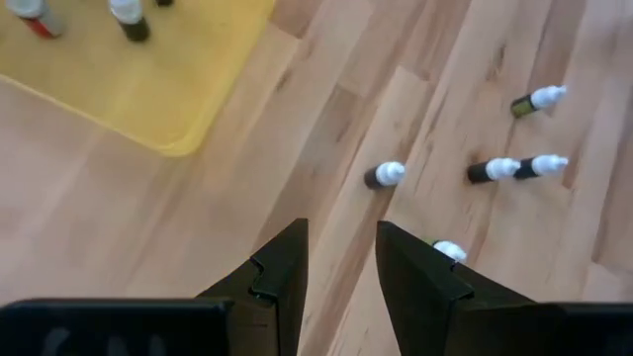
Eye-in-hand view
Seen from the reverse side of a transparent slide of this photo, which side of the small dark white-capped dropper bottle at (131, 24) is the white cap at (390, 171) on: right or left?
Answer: left
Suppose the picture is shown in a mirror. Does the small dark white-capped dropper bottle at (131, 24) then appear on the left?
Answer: no
